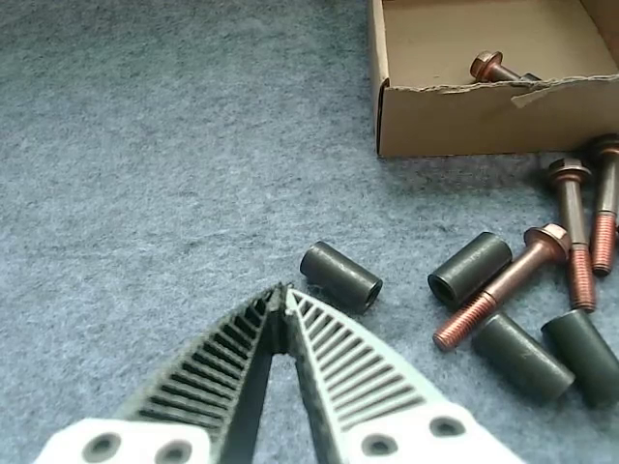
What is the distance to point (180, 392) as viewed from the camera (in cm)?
8.6

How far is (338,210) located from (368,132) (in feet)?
0.19

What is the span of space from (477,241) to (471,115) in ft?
0.20

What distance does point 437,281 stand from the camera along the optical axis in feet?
0.61

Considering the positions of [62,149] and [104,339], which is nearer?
[104,339]

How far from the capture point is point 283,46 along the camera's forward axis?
305 millimetres

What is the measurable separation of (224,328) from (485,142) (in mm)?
177

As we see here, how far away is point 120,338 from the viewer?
0.20 meters

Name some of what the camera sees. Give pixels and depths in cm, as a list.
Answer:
- outlying sleeve (340, 275): 18.9 cm

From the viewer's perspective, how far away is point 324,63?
11.49 inches

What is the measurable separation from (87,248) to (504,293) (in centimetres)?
20.3

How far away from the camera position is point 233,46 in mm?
311

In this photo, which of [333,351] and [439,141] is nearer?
[333,351]

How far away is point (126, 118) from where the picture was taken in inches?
11.03

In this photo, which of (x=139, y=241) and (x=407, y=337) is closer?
(x=407, y=337)

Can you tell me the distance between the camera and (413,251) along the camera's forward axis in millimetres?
208

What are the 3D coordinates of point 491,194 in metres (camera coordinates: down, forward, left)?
(-0.018, 0.221, -0.092)

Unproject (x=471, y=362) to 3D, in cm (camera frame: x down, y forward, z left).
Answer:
(5.4, 17.8, -6.6)
